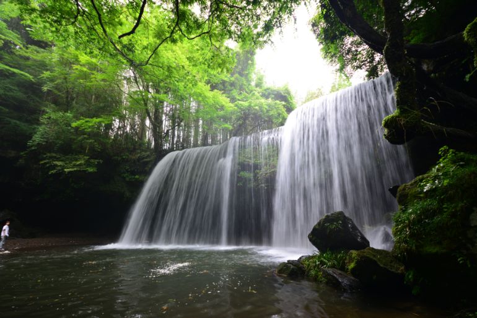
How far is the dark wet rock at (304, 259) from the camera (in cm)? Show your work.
Opposite edges: (299, 262), (311, 255)
True size ≈ 36.1 cm
Size in the image = √((311 - 299)² + (262 - 255)²) = 14 px
Focal length ≈ 200 px
Distance = focal length × true size / size in the image = 200 × 36.1 / 14 = 515.7 cm
